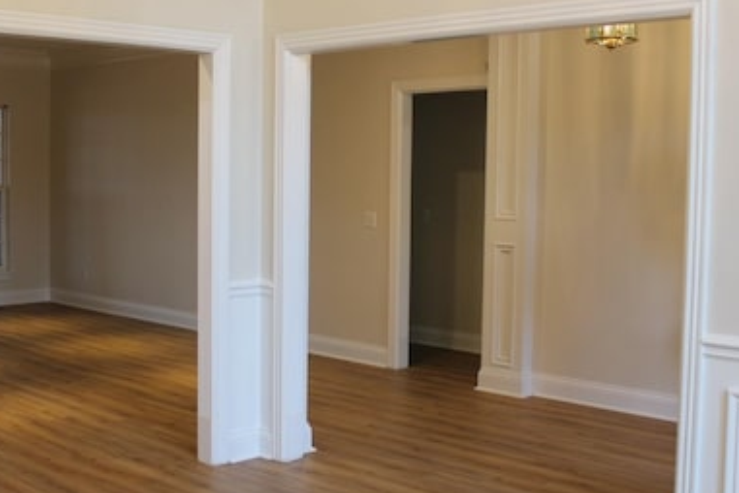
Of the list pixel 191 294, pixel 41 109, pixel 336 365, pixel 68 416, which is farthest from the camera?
pixel 41 109

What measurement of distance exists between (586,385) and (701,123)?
308 centimetres

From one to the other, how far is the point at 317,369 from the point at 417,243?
1.86 m

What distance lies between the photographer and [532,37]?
6.21m

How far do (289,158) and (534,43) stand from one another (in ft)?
7.05

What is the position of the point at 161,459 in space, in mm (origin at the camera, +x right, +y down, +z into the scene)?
(-1082, 1106, 5053)

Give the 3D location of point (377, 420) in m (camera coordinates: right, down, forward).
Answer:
(0.05, 1.05, 5.88)

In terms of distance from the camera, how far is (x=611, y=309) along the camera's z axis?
240 inches

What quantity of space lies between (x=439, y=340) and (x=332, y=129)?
2.10 m

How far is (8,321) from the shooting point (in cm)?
955

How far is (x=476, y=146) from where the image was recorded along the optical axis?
833 cm

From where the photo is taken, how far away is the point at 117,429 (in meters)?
5.59

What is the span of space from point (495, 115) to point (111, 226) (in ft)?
16.9

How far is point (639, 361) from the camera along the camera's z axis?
19.8 ft

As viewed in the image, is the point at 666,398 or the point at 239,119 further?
the point at 666,398

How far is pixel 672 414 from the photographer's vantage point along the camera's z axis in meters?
5.91

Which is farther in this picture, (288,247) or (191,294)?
(191,294)

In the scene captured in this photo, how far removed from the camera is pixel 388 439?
215 inches

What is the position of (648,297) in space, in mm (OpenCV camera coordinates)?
(1694, 311, 5938)

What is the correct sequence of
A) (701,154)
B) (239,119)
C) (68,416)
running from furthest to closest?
(68,416) > (239,119) > (701,154)

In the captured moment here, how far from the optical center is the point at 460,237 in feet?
27.5

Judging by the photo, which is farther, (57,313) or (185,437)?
(57,313)

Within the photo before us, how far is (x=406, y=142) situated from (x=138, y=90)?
11.7ft
